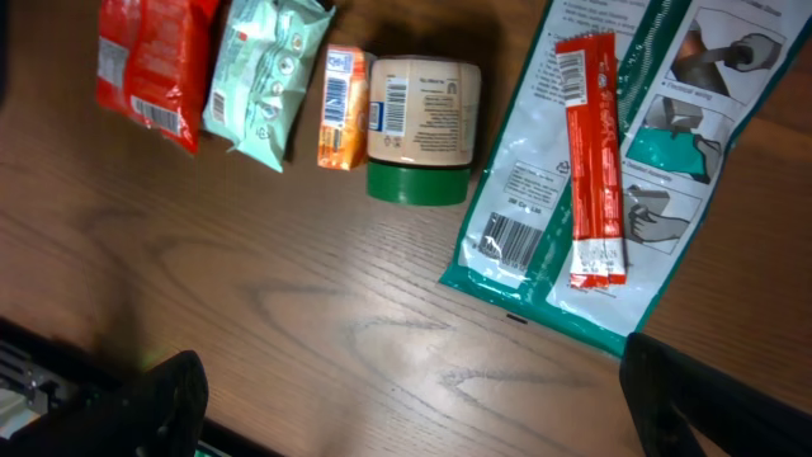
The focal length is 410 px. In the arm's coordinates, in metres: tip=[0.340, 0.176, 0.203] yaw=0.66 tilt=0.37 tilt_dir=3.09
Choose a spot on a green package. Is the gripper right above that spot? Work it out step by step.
Green package: at (274, 27)
Going straight down, the gripper lands at: (484, 223)
Error right in the image ≈ -0.148 m
Error up in the image ≈ 0.132 m
Image right, in the arm's axes = (cos(yaw), sin(yaw)) = (cos(0.66), sin(0.66)) = (0.790, 0.613)
Image up, in the arm's axes = (-sin(yaw), cos(yaw)) = (-0.613, 0.790)
Move = error right × image right + error up × image up = -0.148 × (0.790, 0.613) + 0.132 × (-0.613, 0.790) = (-0.198, 0.014) m
New position = tip + move = (0.340, 0.176) + (-0.198, 0.014) = (0.142, 0.190) m
Length of the move = √((-0.198)² + 0.014²) = 0.198 m
Lined up (within 0.02 m)? 0.198 ≥ 0.02, so no
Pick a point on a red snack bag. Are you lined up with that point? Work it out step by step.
Red snack bag: at (154, 31)
Going straight down, the gripper lands at: (484, 223)
Error right in the image ≈ -0.247 m
Error up in the image ≈ 0.136 m
Image right, in the arm's axes = (cos(yaw), sin(yaw)) = (cos(0.66), sin(0.66)) = (0.790, 0.613)
Image up, in the arm's axes = (-sin(yaw), cos(yaw)) = (-0.613, 0.790)
Move = error right × image right + error up × image up = -0.247 × (0.790, 0.613) + 0.136 × (-0.613, 0.790) = (-0.278, -0.044) m
New position = tip + move = (0.340, 0.176) + (-0.278, -0.044) = (0.062, 0.132) m
Length of the move = √((-0.278)² + (-0.044)²) = 0.281 m
Lined up (within 0.02 m)? 0.281 ≥ 0.02, so no
